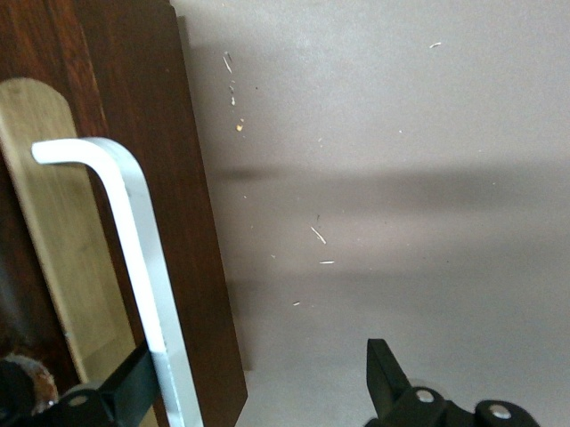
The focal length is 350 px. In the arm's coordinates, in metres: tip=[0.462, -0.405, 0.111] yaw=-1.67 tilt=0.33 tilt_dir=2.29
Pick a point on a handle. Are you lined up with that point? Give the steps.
Handle: at (134, 231)
Where the gripper would land: (309, 247)
Offset right in the image ≈ -0.040 m
Offset up in the image ≈ 0.067 m
Image right, in the arm's axes = (cos(yaw), sin(yaw)) = (cos(-1.67), sin(-1.67)) = (-0.099, -0.995)
Image up, in the arm's axes = (-sin(yaw), cos(yaw)) = (0.995, -0.099)
Move = offset right × image right + offset up × image up = -0.040 × (-0.099, -0.995) + 0.067 × (0.995, -0.099) = (0.071, 0.033) m
Target = tip + move = (0.462, -0.405) + (0.071, 0.033) = (0.533, -0.372) m
Distance to move = √(0.071² + 0.033²) = 0.078 m
Lined up (within 0.02 m)? 0.078 ≥ 0.02, so no
